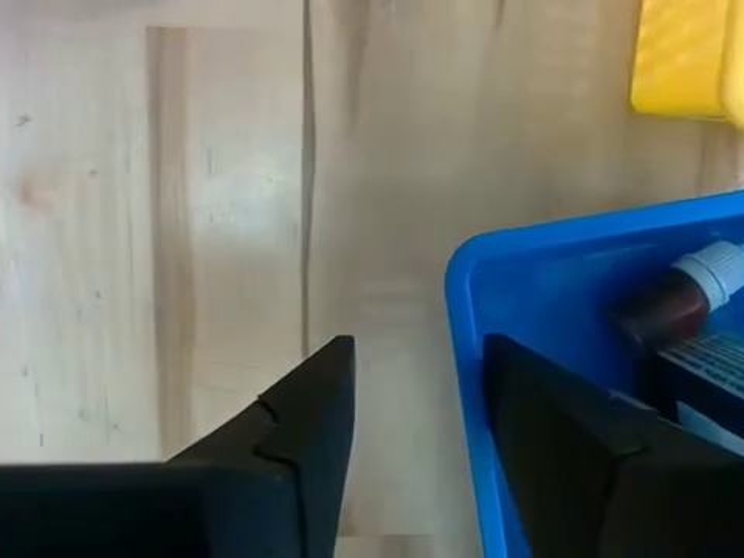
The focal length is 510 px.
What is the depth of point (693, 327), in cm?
14.1
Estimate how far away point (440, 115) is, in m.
0.147
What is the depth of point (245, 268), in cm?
14.9
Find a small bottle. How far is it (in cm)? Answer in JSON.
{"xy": [661, 316], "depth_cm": 13.9}
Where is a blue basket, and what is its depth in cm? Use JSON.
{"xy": [537, 276], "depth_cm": 15.1}
